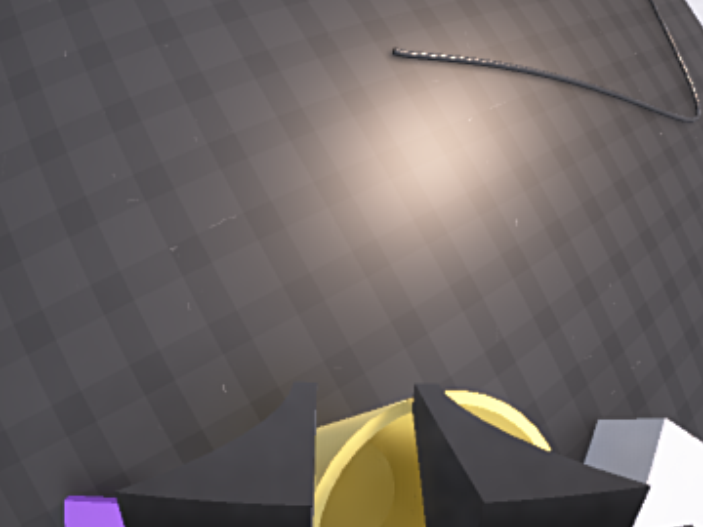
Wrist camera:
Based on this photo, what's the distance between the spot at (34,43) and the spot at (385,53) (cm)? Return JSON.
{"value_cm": 15.9}

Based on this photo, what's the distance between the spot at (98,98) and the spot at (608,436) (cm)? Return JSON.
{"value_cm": 26.4}

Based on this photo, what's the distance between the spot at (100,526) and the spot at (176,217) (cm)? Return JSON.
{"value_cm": 11.4}

